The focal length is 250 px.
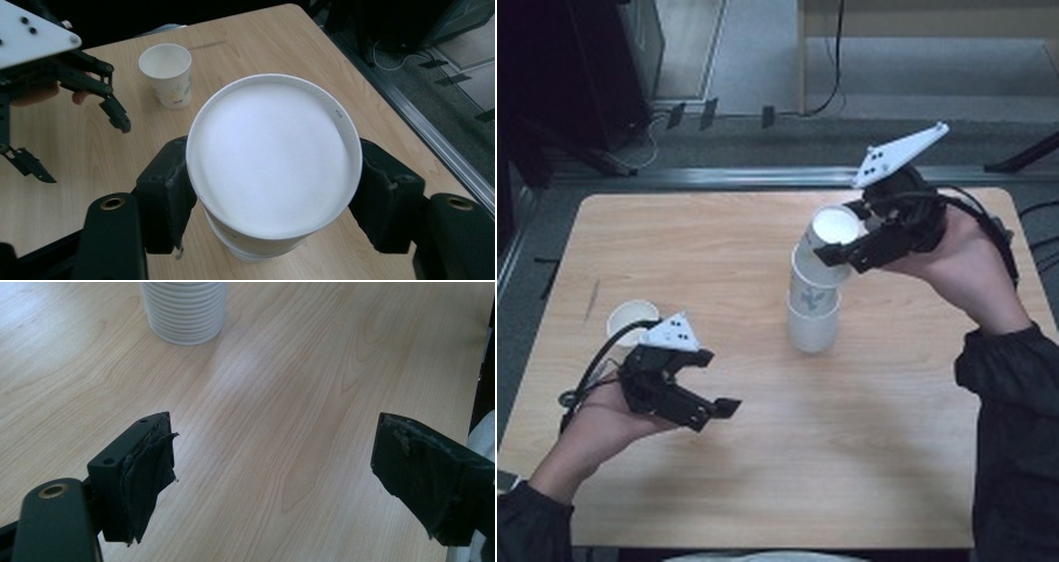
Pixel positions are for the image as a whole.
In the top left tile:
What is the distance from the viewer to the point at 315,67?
18.67 inches

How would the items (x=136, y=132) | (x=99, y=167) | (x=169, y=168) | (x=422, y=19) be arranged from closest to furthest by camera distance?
(x=169, y=168) < (x=99, y=167) < (x=136, y=132) < (x=422, y=19)

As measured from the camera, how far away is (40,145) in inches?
14.58

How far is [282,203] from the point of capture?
0.08m

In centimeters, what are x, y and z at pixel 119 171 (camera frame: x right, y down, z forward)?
(-17.8, 4.4, 35.5)

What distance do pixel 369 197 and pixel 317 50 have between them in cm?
47.3

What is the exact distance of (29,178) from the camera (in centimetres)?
34.4

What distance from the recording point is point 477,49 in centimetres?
149.5

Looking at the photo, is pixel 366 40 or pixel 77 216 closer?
pixel 77 216

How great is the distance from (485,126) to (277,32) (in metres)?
1.29

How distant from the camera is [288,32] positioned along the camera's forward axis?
1.715 feet

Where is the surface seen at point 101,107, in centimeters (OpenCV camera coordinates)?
(-15.3, -3.5, 26.6)

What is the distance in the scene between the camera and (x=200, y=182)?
0.255 feet

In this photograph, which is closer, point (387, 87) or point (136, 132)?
point (136, 132)

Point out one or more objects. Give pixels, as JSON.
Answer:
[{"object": "single cup", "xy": [168, 72]}]

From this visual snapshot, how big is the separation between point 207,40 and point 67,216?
0.38 m

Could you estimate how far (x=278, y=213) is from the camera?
0.08 metres

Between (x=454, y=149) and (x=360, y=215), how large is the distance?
135.8cm
